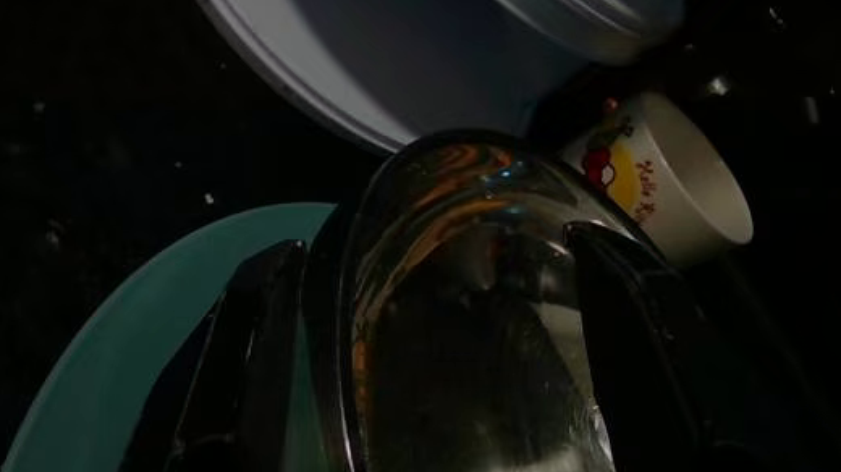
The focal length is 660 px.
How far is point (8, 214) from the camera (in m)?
0.18
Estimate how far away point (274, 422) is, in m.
0.09
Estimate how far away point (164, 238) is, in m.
0.22
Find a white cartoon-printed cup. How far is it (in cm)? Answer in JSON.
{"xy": [673, 180], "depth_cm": 32.5}
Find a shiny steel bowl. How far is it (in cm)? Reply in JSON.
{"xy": [495, 340], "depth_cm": 17.3}
